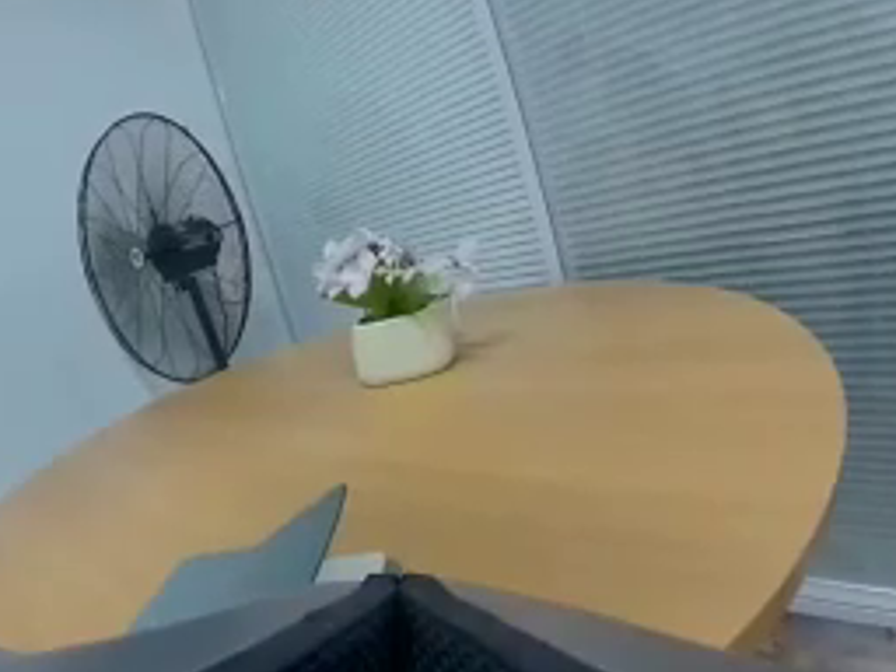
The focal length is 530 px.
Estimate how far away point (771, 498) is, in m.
0.240
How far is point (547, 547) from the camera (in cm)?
26.7
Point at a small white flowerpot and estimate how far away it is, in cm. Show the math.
Pixel: (400, 348)
Opposite edges: (356, 359), (454, 334)
Size in pixels = sqrt((454 - 356)**2 + (359 - 334)**2) = 101 px
Physical size ~ 12.1 cm
Depth = focal length * physical size / size in pixels = 530 * 12.1 / 101 = 63.5 cm
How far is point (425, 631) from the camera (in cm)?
9.4
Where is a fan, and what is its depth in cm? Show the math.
Pixel: (159, 225)
Opposite edges: (84, 267), (244, 227)
Size in pixels = sqrt((244 - 84)**2 + (267 - 227)**2) = 165 px
Physical size ~ 46.9 cm
Depth = focal length * physical size / size in pixels = 530 * 46.9 / 165 = 150.6 cm
